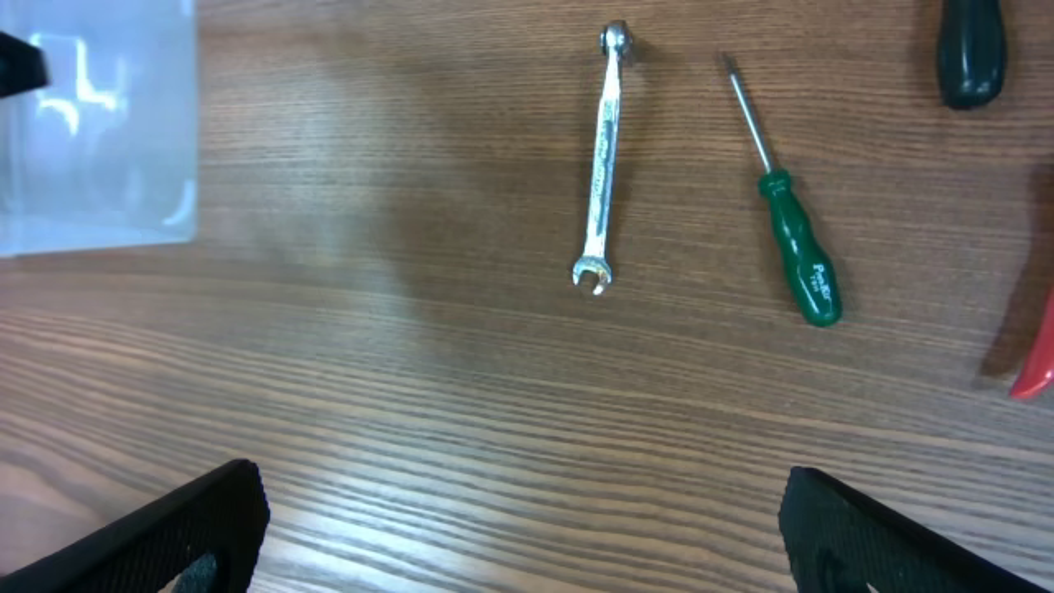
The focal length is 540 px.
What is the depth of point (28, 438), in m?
0.415
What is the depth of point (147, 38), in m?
0.386
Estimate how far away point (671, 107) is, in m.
0.270
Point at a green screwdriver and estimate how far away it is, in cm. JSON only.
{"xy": [807, 262], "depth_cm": 23.4}
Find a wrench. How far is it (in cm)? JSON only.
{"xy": [616, 40], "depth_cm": 24.7}
